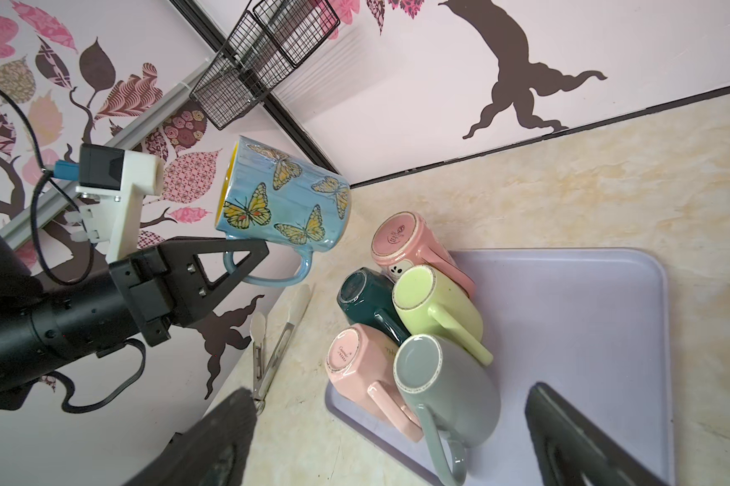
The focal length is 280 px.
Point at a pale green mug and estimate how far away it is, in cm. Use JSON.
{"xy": [436, 310], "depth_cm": 30.1}
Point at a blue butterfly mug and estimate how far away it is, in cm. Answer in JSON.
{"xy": [285, 201], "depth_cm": 26.1}
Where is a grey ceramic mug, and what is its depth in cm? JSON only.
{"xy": [450, 393], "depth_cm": 25.0}
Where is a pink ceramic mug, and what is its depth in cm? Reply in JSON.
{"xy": [363, 350], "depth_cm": 30.4}
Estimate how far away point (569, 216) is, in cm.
38.8
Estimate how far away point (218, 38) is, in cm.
69.2
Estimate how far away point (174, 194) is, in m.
0.674
